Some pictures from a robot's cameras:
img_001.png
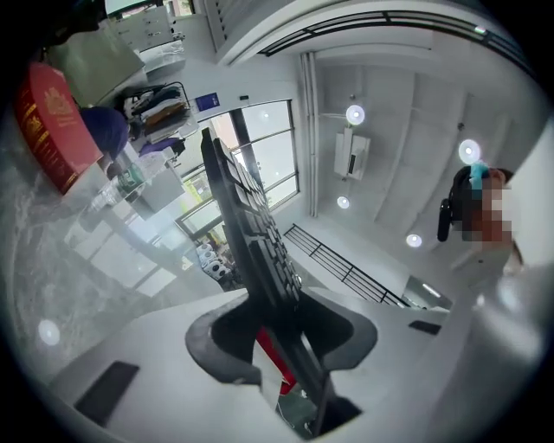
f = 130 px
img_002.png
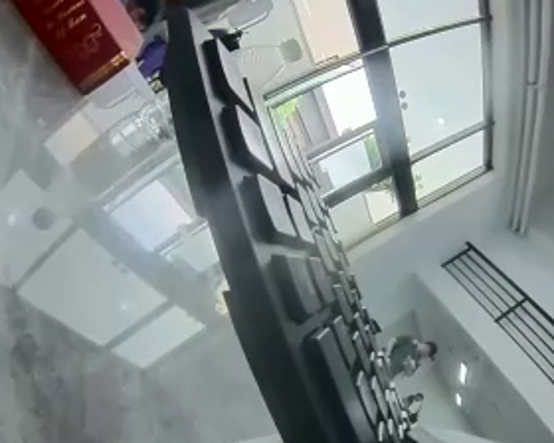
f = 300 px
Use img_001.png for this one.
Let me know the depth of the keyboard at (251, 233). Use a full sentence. Measured from the camera, the keyboard at (251, 233) is 0.08 m away.
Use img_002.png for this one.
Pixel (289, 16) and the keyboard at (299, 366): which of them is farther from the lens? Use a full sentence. Of pixel (289, 16) and the keyboard at (299, 366), the camera is farther from pixel (289, 16).
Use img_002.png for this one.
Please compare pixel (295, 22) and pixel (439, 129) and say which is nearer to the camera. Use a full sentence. Of pixel (439, 129) and pixel (295, 22), the one nearer the lens is pixel (295, 22).
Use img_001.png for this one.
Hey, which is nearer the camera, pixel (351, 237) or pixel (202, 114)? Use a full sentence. Of pixel (351, 237) and pixel (202, 114), the lower depth value goes to pixel (202, 114).
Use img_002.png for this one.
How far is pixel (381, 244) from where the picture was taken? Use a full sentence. Relative to the camera, pixel (381, 244) sits at a depth of 3.92 m.
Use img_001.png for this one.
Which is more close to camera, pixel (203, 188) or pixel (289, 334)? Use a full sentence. Between pixel (203, 188) and pixel (289, 334), the one closer to the camera is pixel (289, 334).
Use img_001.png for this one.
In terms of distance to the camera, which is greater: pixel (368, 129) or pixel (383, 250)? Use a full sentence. Between pixel (368, 129) and pixel (383, 250), the more distant from the lens is pixel (383, 250).
